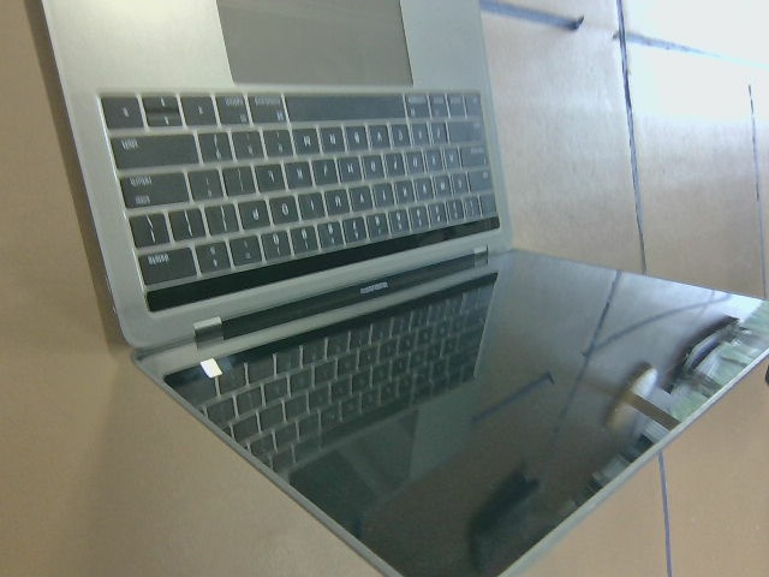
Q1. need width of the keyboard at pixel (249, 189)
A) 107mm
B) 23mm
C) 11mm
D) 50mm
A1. A

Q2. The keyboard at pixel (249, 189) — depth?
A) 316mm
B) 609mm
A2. A

